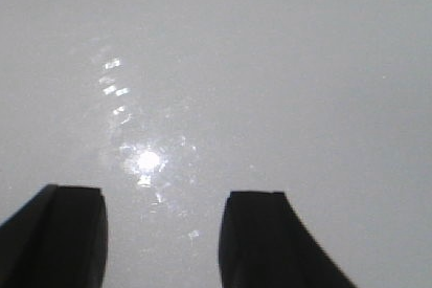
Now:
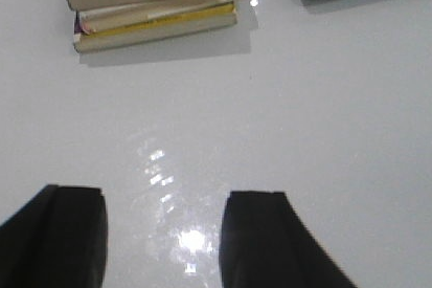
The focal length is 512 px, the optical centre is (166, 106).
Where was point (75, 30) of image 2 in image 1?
out of view
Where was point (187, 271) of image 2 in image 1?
[141, 187]
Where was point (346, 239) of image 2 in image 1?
[308, 164]
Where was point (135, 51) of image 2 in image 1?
out of view
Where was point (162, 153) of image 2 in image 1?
[122, 63]
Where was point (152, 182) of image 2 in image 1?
[109, 94]
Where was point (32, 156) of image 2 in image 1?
out of view
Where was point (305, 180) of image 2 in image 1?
[272, 102]
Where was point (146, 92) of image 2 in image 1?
out of view
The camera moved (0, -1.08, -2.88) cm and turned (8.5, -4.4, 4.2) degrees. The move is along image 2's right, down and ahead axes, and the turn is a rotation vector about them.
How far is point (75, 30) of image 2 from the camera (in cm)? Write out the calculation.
Match in image 1: out of view, so can't triangulate
Estimated depth ~ 48.8 cm
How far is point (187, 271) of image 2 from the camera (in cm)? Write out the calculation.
Match in image 1: (141, 187)
Lens distortion: small
With the camera's turn undone = (141, 187) rotated by (-8.5, 4.4, -4.2) degrees = (189, 267)
Shift in y = 267 - 271 = -4 px, too small to triangulate
Estimated depth ~ 32.4 cm
